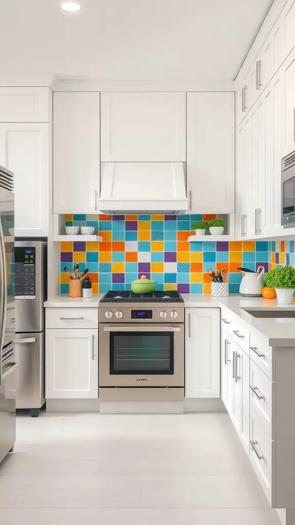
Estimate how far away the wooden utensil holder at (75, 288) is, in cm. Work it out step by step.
Opposite edges: (75, 279), (75, 297)
Physical size ≈ 15.9 cm
Size in pixels = 297 − 279 = 18 px
Focal length ≈ 490 px
Depth = focal length × physical size ÷ size in pixels = 490 × 15.9 ÷ 18 = 432.8 cm
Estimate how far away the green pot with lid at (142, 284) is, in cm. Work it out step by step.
Opposite edges: (131, 284), (156, 284)
Physical size ≈ 21.0 cm
Size in pixels = 156 − 131 = 25 px
Depth = focal length × physical size ÷ size in pixels = 490 × 21.0 ÷ 25 = 411.6 cm
